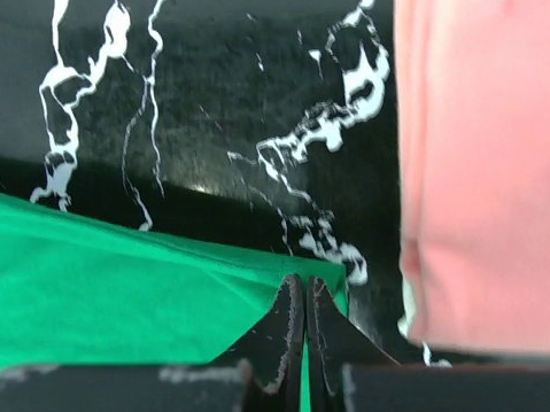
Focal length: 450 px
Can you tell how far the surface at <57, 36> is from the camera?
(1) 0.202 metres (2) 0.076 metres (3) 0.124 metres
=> (1) 0.202 metres
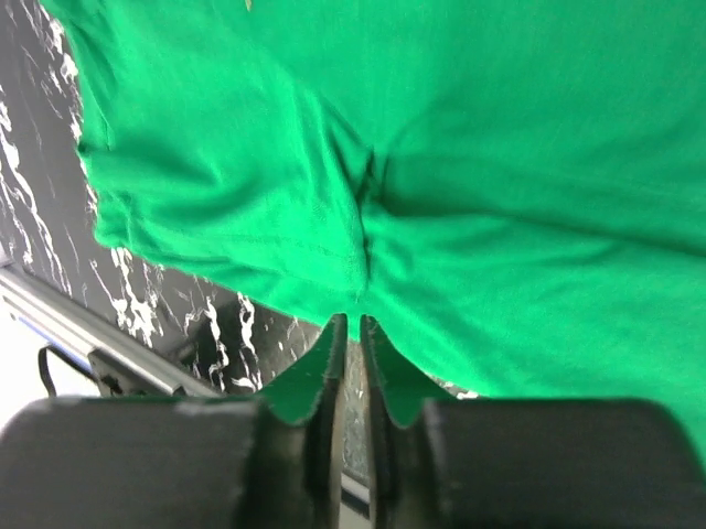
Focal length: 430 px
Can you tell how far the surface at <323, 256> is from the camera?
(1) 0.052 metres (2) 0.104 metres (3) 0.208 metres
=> (3) 0.208 metres
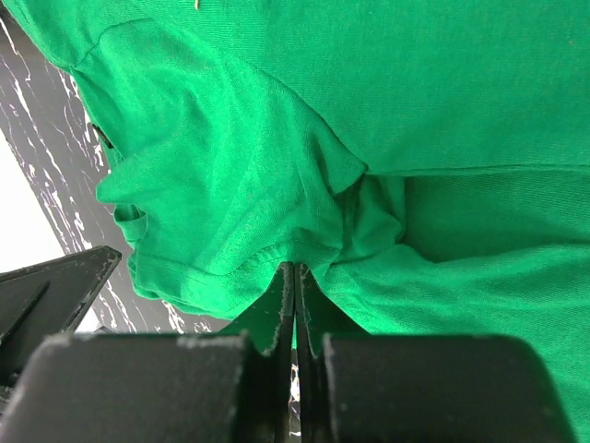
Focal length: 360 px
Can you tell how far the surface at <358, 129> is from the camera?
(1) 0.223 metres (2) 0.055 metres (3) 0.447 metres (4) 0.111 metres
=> (4) 0.111 metres
